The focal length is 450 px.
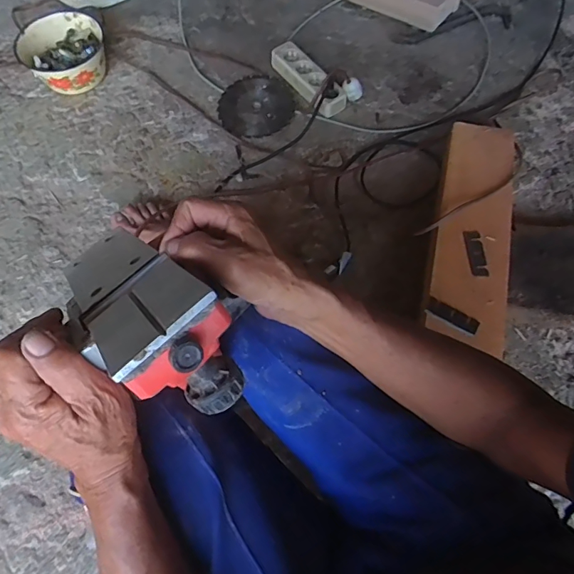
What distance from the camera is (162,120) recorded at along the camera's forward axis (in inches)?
38.58

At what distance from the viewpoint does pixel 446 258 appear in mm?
743

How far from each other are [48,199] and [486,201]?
0.841 m

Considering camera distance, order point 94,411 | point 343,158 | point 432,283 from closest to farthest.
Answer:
point 94,411, point 432,283, point 343,158

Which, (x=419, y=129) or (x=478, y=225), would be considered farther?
(x=419, y=129)

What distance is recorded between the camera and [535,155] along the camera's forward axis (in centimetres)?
93.8

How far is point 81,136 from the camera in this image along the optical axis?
97.0 cm

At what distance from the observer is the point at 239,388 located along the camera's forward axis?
0.331 m

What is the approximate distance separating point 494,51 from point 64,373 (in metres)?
1.126

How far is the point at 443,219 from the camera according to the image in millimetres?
776

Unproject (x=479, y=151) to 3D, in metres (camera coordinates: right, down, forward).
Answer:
(0.356, -0.251, 0.838)

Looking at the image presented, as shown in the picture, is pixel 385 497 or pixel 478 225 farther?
pixel 478 225

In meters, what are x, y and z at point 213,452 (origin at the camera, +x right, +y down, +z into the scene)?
(-0.065, 0.145, 0.397)

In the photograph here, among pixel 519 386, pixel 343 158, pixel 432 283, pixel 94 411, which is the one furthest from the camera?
pixel 343 158

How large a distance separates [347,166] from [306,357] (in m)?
0.602

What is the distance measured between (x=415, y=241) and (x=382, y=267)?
0.074 m

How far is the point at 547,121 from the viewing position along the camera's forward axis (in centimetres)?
97.9

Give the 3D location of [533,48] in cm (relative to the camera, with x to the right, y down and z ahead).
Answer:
(55.2, -53.3, 101.3)

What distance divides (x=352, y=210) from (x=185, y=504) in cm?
63.4

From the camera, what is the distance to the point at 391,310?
2.636ft

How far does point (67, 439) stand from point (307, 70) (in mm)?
891

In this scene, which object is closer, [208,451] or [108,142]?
[208,451]

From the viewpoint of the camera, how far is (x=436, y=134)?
3.035 feet
